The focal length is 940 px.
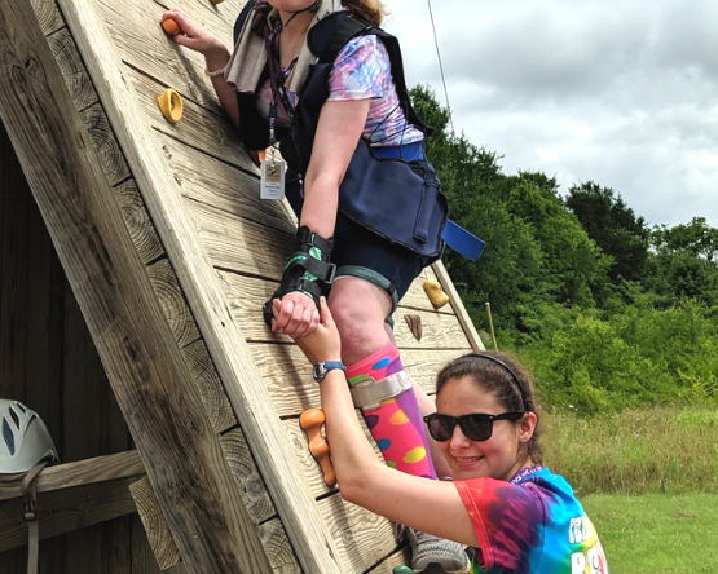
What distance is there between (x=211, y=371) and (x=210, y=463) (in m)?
0.21

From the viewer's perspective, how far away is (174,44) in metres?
3.19

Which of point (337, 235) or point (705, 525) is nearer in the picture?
point (337, 235)

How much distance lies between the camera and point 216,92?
10.5ft

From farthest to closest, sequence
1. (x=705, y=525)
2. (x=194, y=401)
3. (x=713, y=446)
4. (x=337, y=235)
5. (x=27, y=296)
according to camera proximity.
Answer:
1. (x=713, y=446)
2. (x=705, y=525)
3. (x=27, y=296)
4. (x=337, y=235)
5. (x=194, y=401)

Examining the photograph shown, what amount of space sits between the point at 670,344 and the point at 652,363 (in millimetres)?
2903

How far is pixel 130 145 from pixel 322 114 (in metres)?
0.58

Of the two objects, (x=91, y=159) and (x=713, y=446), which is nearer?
(x=91, y=159)

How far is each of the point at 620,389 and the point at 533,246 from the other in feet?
31.9

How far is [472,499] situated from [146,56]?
173 cm

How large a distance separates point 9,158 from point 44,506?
1332 millimetres

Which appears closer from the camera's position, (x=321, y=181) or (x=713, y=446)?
(x=321, y=181)

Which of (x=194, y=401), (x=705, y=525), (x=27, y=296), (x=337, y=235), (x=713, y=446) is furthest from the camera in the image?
(x=713, y=446)

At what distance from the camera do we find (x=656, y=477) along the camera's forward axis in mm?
11484

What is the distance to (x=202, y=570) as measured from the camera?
84.8 inches

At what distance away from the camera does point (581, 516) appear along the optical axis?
2.01m

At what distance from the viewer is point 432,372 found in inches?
156

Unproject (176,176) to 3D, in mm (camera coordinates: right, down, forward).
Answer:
(-489, -296, 2520)

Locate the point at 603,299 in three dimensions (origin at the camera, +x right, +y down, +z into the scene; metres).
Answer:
(10.21, 0.52, 39.31)

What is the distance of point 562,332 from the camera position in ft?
95.1

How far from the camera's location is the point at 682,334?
2992 cm

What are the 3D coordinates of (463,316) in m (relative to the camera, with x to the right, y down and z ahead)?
(0.55, 0.15, 4.92)

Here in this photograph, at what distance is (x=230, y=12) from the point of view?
164 inches
